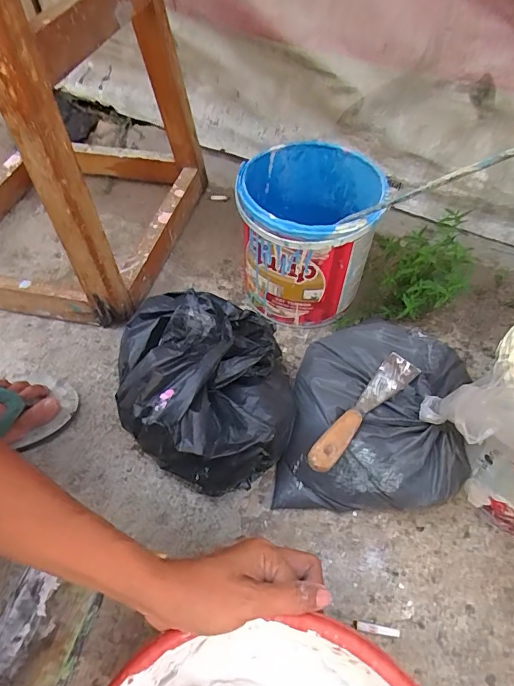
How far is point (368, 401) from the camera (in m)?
0.47
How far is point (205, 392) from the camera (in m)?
0.44
